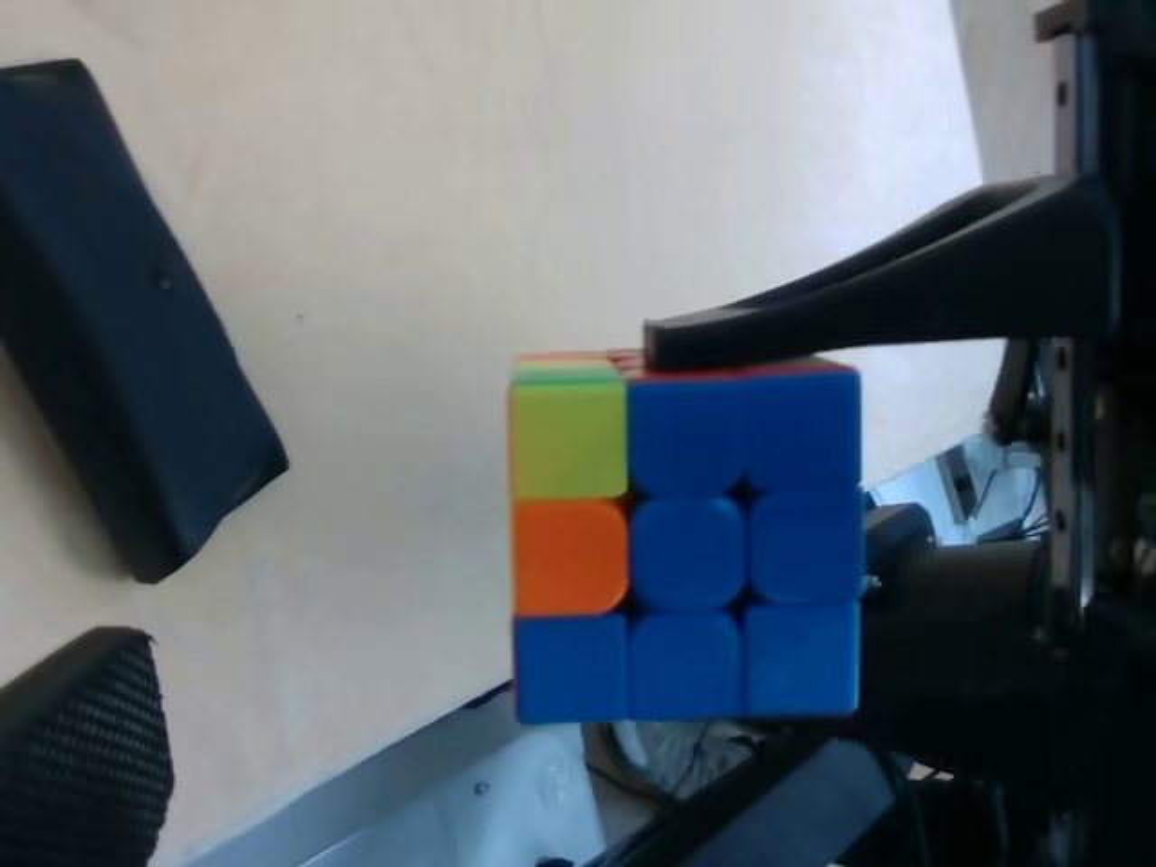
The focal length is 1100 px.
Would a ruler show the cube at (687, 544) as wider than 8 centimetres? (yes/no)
no
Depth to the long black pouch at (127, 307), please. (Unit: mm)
about 362 millimetres
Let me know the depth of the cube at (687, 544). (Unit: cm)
about 15.4 centimetres
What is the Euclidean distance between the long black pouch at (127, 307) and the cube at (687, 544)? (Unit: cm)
about 27.1 centimetres
